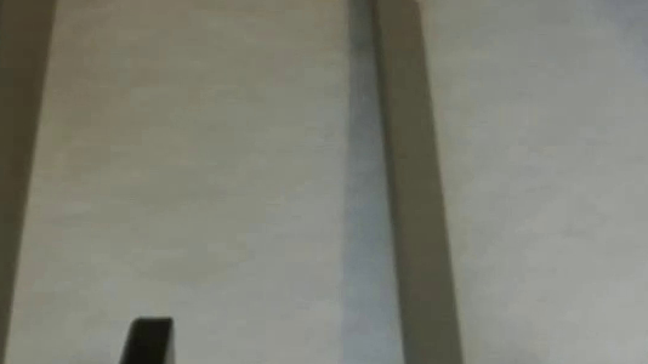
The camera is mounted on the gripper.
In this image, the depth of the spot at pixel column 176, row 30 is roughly 6.7 in.
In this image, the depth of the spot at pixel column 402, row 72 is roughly 6.9 in.
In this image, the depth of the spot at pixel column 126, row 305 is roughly 7.1 in.
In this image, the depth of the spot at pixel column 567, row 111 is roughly 7.1 in.
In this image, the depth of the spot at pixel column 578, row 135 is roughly 7.2 in.
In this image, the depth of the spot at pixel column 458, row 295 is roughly 7.4 in.
